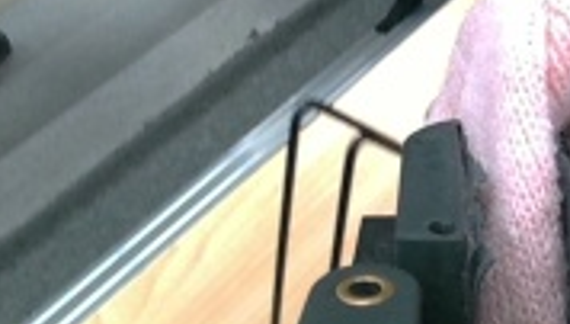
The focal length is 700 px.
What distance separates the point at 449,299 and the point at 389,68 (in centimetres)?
42.2

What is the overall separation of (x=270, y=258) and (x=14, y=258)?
3.433ft

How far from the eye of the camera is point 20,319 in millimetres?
1262

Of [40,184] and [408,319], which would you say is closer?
[408,319]

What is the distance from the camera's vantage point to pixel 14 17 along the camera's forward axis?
74.82 inches

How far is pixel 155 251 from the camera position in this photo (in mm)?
1251

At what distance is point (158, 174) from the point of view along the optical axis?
1.377 metres

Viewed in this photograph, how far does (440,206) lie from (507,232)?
1.3cm

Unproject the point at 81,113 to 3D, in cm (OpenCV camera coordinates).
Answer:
(-40.8, -10.2, 156.5)

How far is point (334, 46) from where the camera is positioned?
1458mm

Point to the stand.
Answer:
[286,206]

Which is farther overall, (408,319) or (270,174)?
(270,174)

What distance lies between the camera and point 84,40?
174.1 centimetres

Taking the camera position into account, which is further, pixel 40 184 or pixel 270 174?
pixel 40 184

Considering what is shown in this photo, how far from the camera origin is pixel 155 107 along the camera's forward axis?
4.929ft

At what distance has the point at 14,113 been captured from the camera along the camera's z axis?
5.363ft

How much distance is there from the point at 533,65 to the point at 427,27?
0.421m

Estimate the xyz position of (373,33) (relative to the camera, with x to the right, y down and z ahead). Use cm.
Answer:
(18.7, -27.0, 145.4)
